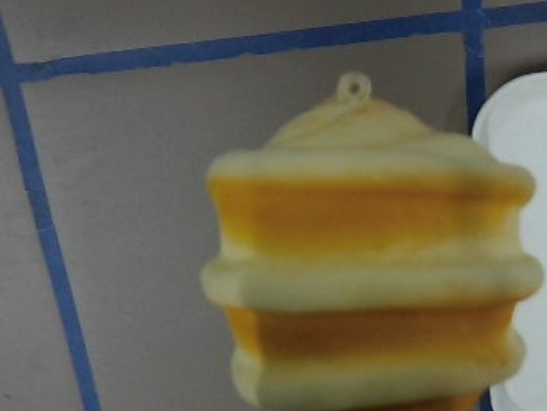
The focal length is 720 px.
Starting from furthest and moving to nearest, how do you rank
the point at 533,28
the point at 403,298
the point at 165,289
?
the point at 165,289, the point at 533,28, the point at 403,298

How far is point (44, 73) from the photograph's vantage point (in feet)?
1.23

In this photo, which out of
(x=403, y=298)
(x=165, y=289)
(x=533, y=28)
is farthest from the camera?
(x=165, y=289)

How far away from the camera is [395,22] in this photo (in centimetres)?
35.9

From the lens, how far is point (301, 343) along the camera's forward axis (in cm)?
11.5

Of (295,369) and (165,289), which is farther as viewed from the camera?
(165,289)

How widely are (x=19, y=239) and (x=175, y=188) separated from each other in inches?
3.66

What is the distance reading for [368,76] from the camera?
0.37 meters

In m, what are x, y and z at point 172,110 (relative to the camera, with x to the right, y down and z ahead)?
(-0.052, -0.049, 0.379)

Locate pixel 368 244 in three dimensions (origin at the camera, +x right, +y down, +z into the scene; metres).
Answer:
(0.015, 0.006, 0.114)

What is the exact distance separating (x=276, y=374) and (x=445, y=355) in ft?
0.09

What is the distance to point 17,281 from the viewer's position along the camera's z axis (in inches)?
16.36

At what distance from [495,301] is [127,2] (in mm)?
292

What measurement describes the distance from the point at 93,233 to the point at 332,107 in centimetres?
29.4

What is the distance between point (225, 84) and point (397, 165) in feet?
0.88

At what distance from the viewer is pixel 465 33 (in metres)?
0.36

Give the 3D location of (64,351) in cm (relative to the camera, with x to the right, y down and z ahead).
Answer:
(-12.2, 8.5, 43.0)

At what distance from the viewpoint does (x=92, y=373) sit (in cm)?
43.4

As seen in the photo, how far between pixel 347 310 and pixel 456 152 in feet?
0.11

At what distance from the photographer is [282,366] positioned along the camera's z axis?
0.378 feet

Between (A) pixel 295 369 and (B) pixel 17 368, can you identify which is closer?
(A) pixel 295 369

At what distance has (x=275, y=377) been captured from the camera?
0.12m

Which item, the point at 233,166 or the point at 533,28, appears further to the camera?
the point at 533,28
